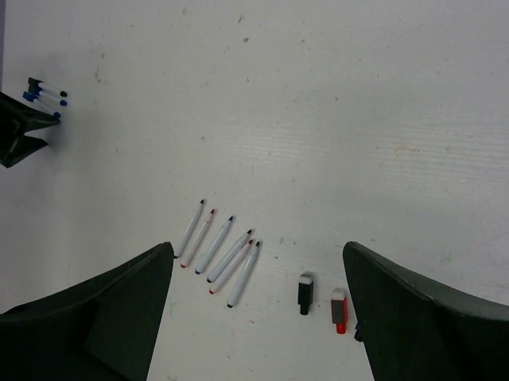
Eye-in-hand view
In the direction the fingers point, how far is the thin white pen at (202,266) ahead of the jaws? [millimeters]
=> 96 mm forward.
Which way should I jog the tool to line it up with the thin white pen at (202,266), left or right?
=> Left, no doubt.
